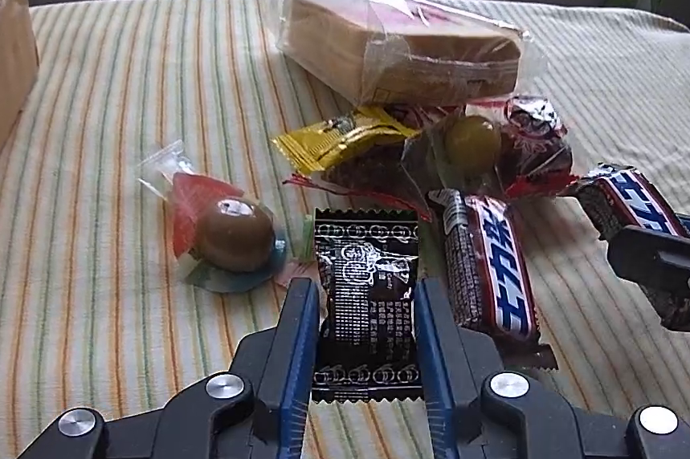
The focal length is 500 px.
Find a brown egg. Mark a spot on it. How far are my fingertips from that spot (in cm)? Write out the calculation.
Where the fingertips would meet: pixel (365, 294), depth ≈ 13.1 cm
Brown egg: pixel (235, 231), depth ≈ 16.2 cm
Forward = object depth - fingertip depth = 16.2 - 13.1 = 3.1 cm
Right of the fingertips ≈ -4.4 cm
Down from the fingertips ≈ -1.3 cm
Distance = sqrt(forward^2 + right^2 + down^2) = sqrt(3.1^2 + (-4.4)^2 + (-1.3)^2) = 5.5 cm
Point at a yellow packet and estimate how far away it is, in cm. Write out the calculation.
Position in the image: (324, 144)
Edges: (287, 158), (395, 119)
Size in pixels = sqrt((395 - 287)^2 + (158 - 119)^2) = 115 px
Physical size ≈ 4.3 cm
Distance = focal length * physical size / size in pixels = 500 * 4.3 / 115 = 18.7 cm
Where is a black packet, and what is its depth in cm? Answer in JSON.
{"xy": [369, 253], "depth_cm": 12.8}
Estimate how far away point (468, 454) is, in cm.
6.8
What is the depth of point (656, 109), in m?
0.312
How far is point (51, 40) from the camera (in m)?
0.242
